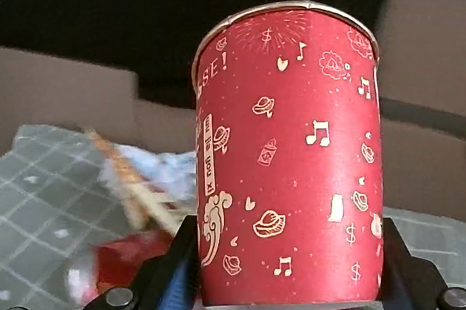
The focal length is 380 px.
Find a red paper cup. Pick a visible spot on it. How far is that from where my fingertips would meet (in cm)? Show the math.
Where the fingertips would meet: at (286, 222), depth ~ 13.1 cm
Red paper cup: at (289, 158), depth ~ 9.1 cm
Forward = object depth - fingertip depth = 9.1 - 13.1 = -4.0 cm
Right of the fingertips ~ 0.1 cm
Down from the fingertips ~ -2.6 cm
Distance = sqrt(forward**2 + right**2 + down**2) = sqrt((-4.0)**2 + 0.1**2 + (-2.6)**2) = 4.8 cm
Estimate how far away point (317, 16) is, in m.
0.105
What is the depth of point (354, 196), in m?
0.093
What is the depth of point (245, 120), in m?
0.097
